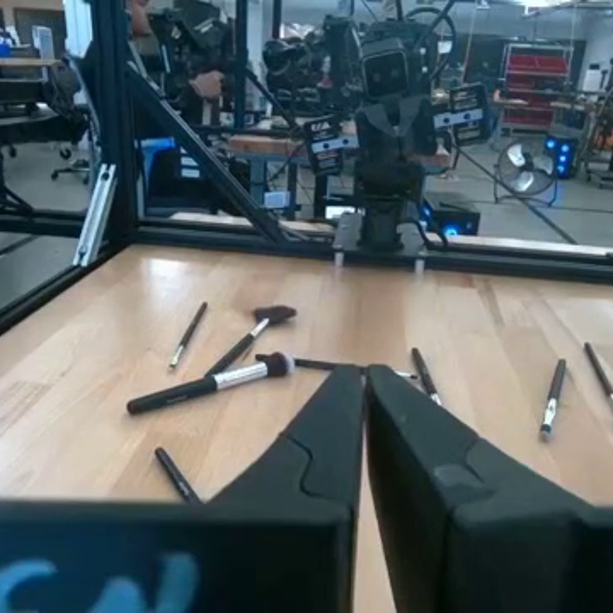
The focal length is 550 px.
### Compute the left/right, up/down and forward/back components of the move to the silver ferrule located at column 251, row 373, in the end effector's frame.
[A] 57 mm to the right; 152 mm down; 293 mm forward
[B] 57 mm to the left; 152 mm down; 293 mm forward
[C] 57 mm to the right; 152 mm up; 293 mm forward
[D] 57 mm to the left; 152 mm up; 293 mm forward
B

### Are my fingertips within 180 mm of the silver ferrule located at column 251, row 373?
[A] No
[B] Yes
A

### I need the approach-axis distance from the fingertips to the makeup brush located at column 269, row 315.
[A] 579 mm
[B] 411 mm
B

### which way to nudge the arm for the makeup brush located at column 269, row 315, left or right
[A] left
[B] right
A

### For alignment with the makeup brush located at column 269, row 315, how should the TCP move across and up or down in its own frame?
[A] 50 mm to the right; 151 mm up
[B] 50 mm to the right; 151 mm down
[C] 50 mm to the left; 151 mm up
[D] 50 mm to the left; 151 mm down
D

